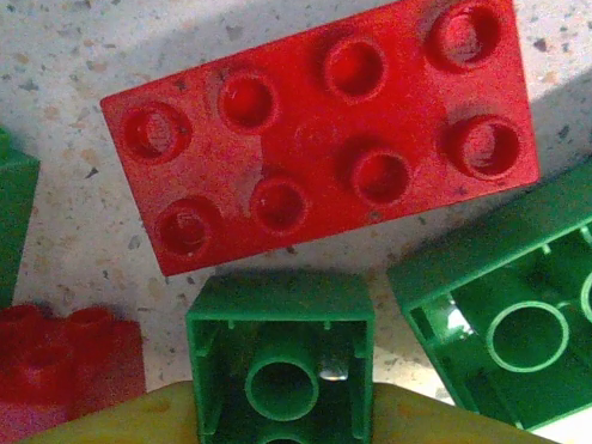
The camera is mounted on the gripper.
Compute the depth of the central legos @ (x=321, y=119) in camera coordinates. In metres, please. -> approx. 0.072 metres
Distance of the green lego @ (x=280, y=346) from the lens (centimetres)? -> approx. 8.1 centimetres
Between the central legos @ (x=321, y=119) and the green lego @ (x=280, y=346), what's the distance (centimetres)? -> approx. 3.9 centimetres
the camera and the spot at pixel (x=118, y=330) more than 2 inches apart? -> yes
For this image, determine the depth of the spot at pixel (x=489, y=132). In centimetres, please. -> approx. 7.1 centimetres
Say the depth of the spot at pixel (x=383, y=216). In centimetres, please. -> approx. 7.5 centimetres
